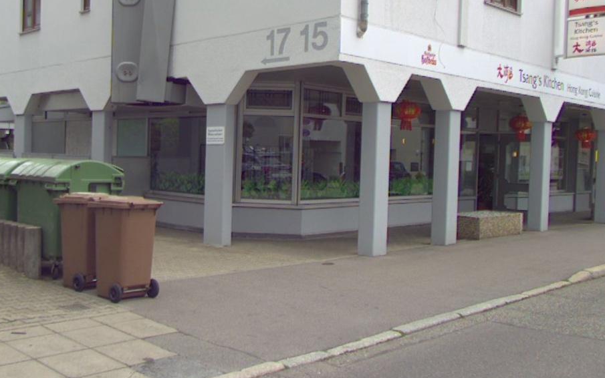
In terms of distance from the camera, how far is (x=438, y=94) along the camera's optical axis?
506 inches

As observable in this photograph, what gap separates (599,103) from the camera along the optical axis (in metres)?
18.9

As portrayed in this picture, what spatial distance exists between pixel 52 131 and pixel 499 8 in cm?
1192

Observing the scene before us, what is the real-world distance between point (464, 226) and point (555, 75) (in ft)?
14.3

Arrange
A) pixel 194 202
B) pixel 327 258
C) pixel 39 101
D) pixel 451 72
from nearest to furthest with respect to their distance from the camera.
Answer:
pixel 327 258, pixel 451 72, pixel 194 202, pixel 39 101

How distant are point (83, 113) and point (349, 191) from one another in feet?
24.5

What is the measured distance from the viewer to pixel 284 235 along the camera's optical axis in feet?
44.1

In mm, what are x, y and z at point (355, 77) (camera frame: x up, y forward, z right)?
(1728, 10953, 799)

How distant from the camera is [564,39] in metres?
16.4

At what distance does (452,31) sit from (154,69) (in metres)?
5.49

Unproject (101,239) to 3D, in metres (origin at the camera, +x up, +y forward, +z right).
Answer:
(-0.53, 6.88, -2.14)

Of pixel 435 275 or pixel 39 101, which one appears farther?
pixel 39 101

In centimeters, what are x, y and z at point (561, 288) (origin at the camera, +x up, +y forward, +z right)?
(-121, 934, 320)

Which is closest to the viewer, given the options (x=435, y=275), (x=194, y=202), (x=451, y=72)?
(x=435, y=275)

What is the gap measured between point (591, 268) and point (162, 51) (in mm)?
7850

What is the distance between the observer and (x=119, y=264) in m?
6.73

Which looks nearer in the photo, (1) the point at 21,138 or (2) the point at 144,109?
(2) the point at 144,109

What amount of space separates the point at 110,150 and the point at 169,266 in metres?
6.05

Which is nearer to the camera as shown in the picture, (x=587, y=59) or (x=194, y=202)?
(x=194, y=202)

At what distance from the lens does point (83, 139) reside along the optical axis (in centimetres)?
1721

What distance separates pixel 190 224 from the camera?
14.2 metres

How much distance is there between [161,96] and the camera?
12.5 metres

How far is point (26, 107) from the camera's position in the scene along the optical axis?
16.5m
